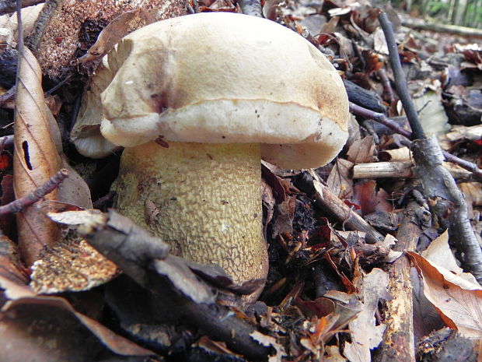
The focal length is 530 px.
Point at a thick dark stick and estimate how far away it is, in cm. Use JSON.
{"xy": [400, 77], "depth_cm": 36.1}
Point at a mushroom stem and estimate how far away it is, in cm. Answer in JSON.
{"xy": [199, 201], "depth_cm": 21.5}
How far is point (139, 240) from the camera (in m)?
0.169
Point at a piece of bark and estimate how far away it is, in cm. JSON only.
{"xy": [399, 170], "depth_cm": 33.3}
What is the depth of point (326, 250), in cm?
24.3
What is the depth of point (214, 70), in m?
0.183
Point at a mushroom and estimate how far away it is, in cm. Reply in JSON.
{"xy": [215, 129], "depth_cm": 18.5}
